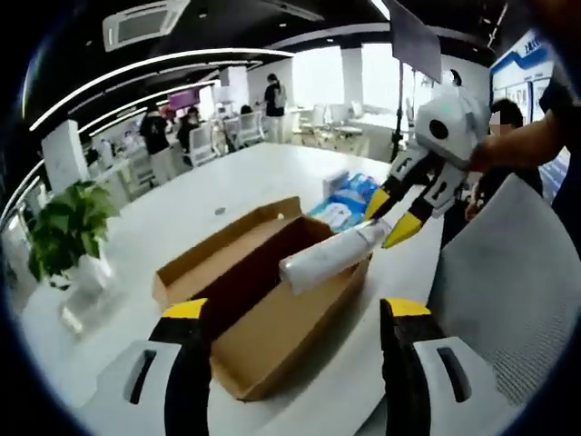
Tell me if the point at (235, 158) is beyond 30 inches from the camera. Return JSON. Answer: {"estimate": true}
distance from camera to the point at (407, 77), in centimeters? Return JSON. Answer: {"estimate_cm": 269.3}
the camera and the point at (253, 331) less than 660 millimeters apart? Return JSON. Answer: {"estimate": true}
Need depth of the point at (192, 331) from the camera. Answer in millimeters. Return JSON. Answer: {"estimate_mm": 66}
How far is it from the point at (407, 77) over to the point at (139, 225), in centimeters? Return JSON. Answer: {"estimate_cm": 461.7}
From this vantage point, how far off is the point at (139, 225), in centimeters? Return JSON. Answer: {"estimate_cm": 55.1}
